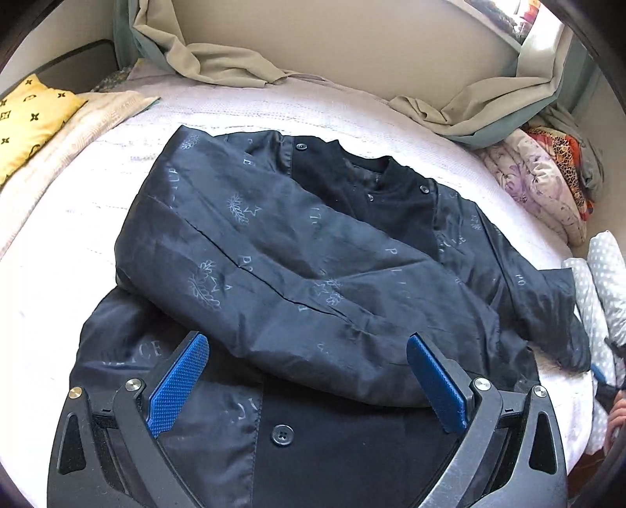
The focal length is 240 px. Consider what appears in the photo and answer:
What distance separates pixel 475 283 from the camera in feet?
0.746

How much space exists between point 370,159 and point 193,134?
0.920 ft

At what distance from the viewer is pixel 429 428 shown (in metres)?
0.142

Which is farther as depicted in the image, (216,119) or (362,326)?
(216,119)

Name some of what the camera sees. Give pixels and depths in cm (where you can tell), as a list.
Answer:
- yellow pillow (27, 121)
- button (283, 435): 12.5 cm
- bed (71, 219)
- folded sleeve (274, 274): 18.0 cm

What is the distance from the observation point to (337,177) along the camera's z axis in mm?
282

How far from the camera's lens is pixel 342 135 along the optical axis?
0.412 meters

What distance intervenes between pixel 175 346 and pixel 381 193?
30.2 cm

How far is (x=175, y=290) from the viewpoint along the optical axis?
0.139 metres

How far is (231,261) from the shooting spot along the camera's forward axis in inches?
6.57

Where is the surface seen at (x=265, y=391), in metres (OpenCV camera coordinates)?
(-0.027, 0.083, 0.142)

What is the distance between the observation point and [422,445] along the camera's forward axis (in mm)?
132

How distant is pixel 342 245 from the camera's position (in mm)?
212

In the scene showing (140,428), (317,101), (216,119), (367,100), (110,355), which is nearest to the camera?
(140,428)

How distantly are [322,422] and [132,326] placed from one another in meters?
0.148

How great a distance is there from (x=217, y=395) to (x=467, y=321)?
20.7cm

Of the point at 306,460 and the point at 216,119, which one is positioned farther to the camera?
the point at 216,119

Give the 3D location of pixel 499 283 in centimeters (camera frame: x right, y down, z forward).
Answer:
(23.5, 2.1, 22.4)
